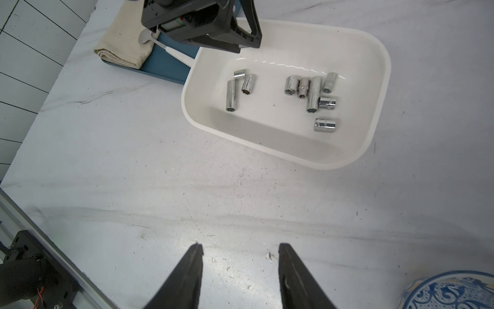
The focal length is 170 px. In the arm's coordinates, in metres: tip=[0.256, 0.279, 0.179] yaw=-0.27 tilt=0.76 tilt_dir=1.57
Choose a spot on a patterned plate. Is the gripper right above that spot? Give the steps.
Patterned plate: at (446, 297)
Going straight down, the gripper lands at: (269, 223)
Offset right in the image ≈ 0.184 m
Offset up in the image ≈ -0.061 m
Image right, in the arm's axes = (cos(yaw), sin(yaw)) = (cos(-0.27), sin(-0.27)) = (0.964, -0.267)
Image up, in the arm's axes = (-sin(yaw), cos(yaw)) = (0.267, 0.964)
Move = offset right × image right + offset up × image up = 0.184 × (0.964, -0.267) + (-0.061) × (0.267, 0.964) = (0.161, -0.108) m
Target = tip + move = (0.256, 0.279) + (0.161, -0.108) = (0.417, 0.171) m
Length of the move = √(0.161² + (-0.108)²) = 0.194 m
Lined up (within 0.02 m)? 0.194 ≥ 0.02, so no
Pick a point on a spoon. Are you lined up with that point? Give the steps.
Spoon: at (144, 35)
Going straight down, the gripper lands at: (269, 223)
Offset right in the image ≈ -0.252 m
Offset up in the image ≈ 0.347 m
Image right, in the arm's axes = (cos(yaw), sin(yaw)) = (cos(-0.27), sin(-0.27)) = (0.964, -0.267)
Image up, in the arm's axes = (-sin(yaw), cos(yaw)) = (0.267, 0.964)
Move = offset right × image right + offset up × image up = -0.252 × (0.964, -0.267) + 0.347 × (0.267, 0.964) = (-0.150, 0.402) m
Target = tip + move = (0.256, 0.279) + (-0.150, 0.402) = (0.106, 0.681) m
Length of the move = √((-0.150)² + 0.402²) = 0.429 m
Lined up (within 0.02 m)? 0.429 ≥ 0.02, so no
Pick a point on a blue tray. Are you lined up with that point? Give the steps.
Blue tray: at (162, 67)
Going straight down, the gripper lands at: (269, 223)
Offset right in the image ≈ -0.214 m
Offset up in the image ≈ 0.283 m
Image right, in the arm's axes = (cos(yaw), sin(yaw)) = (cos(-0.27), sin(-0.27)) = (0.964, -0.267)
Image up, in the arm's axes = (-sin(yaw), cos(yaw)) = (0.267, 0.964)
Move = offset right × image right + offset up × image up = -0.214 × (0.964, -0.267) + 0.283 × (0.267, 0.964) = (-0.131, 0.330) m
Target = tip + move = (0.256, 0.279) + (-0.131, 0.330) = (0.125, 0.609) m
Length of the move = √((-0.131)² + 0.330²) = 0.355 m
Lined up (within 0.02 m)? 0.355 ≥ 0.02, so no
